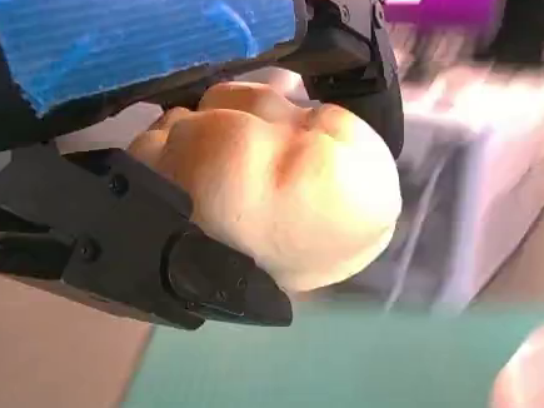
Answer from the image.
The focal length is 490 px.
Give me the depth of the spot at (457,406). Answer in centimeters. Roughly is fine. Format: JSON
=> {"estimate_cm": 39}
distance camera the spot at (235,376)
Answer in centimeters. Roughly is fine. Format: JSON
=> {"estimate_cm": 42}
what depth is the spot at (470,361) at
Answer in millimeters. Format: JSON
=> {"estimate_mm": 445}
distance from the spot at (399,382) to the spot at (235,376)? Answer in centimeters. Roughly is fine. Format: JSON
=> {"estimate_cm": 14}
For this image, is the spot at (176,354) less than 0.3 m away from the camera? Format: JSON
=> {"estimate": false}
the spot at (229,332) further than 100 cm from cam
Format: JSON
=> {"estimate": false}
